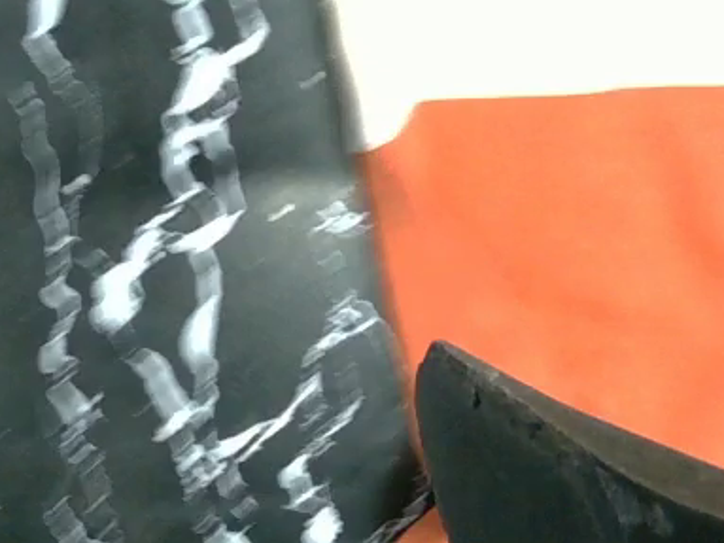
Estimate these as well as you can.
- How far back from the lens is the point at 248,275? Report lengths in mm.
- Maybe 251 millimetres.
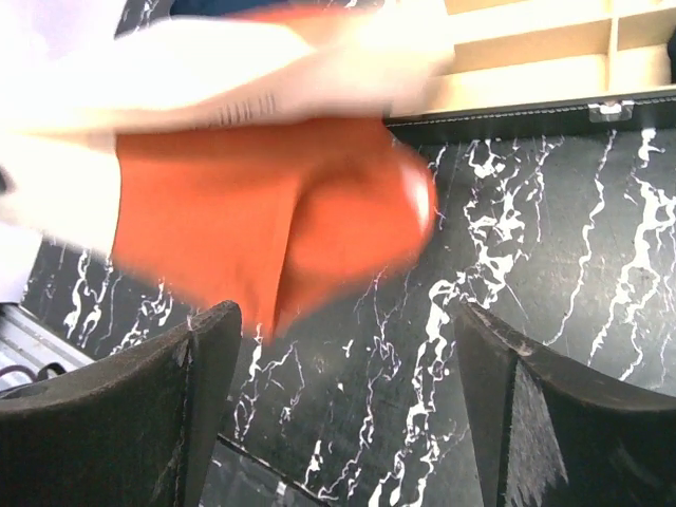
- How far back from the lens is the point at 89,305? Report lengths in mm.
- Maybe 595 millimetres.
